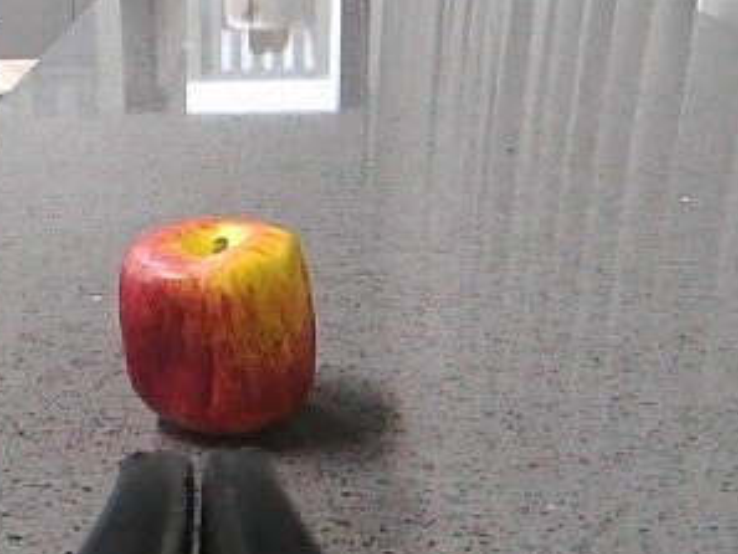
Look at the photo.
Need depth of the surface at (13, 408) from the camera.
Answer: 421 mm
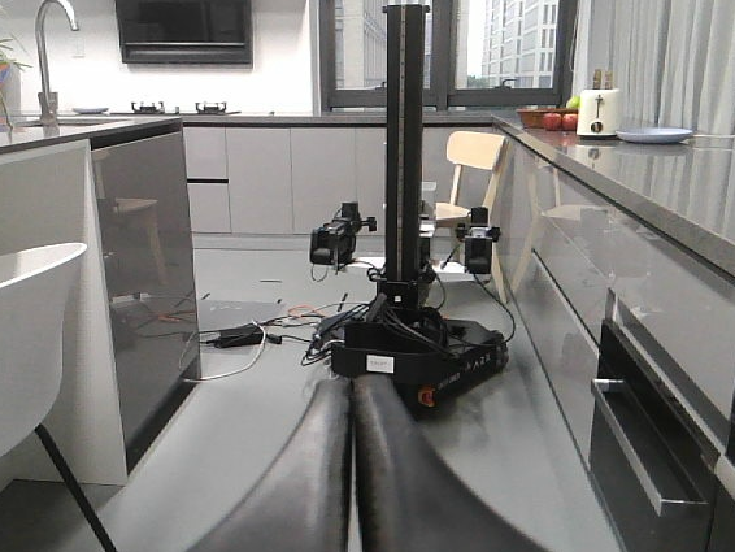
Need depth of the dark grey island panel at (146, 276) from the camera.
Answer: 1823 mm
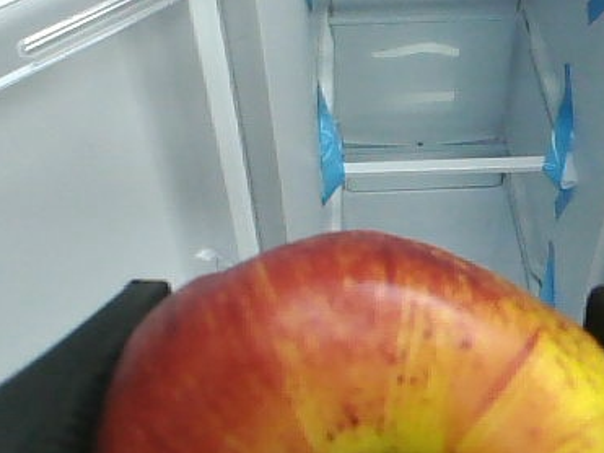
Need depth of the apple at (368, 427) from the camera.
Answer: 89 mm
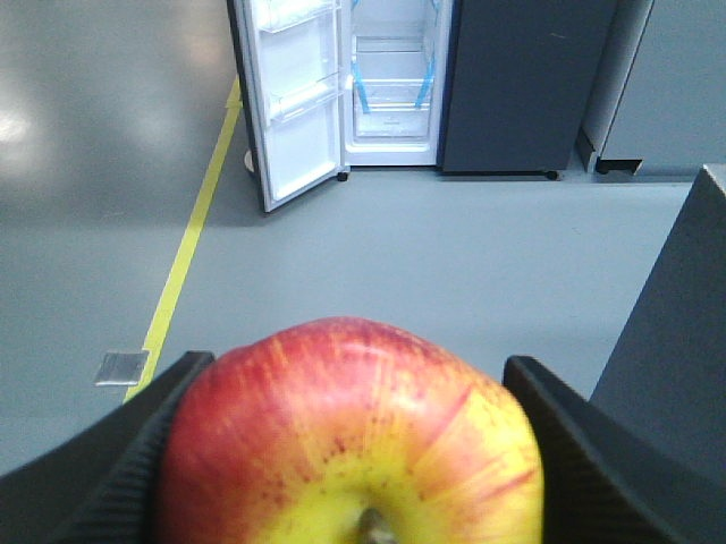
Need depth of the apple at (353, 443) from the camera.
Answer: 85 mm
